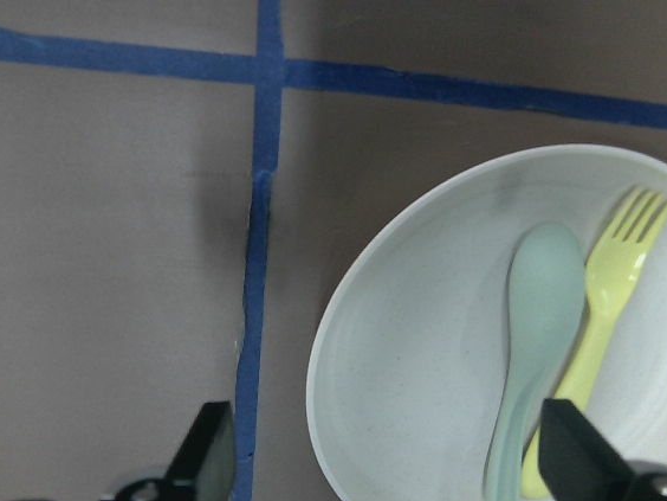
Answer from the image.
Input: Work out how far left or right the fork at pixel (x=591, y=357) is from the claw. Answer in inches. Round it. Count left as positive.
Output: -4
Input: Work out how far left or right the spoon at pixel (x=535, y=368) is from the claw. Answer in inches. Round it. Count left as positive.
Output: -3
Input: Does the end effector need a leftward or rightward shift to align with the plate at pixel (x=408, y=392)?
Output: right
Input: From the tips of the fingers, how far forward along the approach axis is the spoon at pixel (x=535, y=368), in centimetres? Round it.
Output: 8
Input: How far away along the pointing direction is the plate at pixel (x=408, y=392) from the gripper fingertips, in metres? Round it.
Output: 0.09
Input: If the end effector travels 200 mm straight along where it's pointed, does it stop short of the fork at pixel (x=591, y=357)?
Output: no
